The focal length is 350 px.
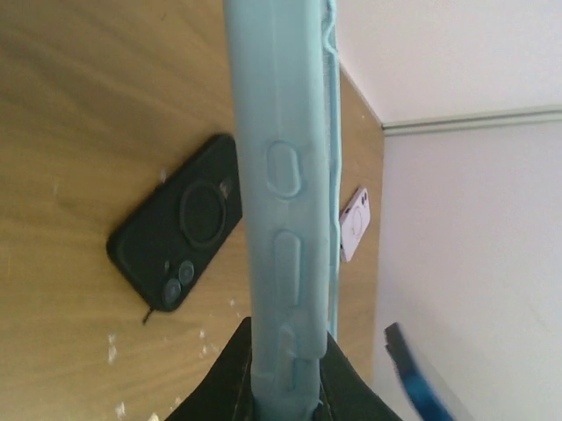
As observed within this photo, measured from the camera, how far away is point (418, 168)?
83.7 centimetres

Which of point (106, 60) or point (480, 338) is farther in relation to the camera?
point (480, 338)

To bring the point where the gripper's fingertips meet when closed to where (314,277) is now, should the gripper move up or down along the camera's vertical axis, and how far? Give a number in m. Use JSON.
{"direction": "up", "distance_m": 0.025}

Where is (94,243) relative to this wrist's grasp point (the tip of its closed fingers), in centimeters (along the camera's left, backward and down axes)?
(11.4, -11.3, -1.6)

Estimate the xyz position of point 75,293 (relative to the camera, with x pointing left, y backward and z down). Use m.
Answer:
(0.119, -0.200, 0.046)

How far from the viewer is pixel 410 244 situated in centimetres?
82.2

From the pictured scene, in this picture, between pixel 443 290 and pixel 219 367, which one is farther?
pixel 443 290

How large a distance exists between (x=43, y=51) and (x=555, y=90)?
31.82 inches

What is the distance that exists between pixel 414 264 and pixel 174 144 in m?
0.700

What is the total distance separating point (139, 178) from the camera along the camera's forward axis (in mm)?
236

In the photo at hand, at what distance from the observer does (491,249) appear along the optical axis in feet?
2.429

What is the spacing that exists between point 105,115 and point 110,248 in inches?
3.28

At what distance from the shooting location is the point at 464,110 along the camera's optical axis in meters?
0.755

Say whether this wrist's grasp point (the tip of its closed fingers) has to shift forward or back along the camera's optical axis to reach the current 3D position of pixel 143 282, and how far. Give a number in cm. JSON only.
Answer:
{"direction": "forward", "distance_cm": 13.1}

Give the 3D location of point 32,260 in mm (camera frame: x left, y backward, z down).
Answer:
(131, -180, 25)

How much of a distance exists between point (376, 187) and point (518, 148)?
31.5 cm

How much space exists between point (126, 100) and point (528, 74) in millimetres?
668

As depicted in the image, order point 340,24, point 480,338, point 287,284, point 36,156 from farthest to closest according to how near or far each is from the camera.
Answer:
point 480,338 → point 340,24 → point 36,156 → point 287,284

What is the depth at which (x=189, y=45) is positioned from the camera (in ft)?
0.897

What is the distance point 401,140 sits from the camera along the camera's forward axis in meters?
0.866

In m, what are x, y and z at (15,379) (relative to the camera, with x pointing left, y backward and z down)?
(0.135, -0.174, 0.084)

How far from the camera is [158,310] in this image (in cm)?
24.2

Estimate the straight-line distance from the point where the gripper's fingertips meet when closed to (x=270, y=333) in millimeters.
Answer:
46

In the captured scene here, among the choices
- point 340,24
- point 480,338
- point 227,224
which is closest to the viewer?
point 227,224

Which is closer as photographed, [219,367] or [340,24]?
[219,367]

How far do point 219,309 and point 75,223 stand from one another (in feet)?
0.499

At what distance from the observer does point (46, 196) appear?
0.608 ft
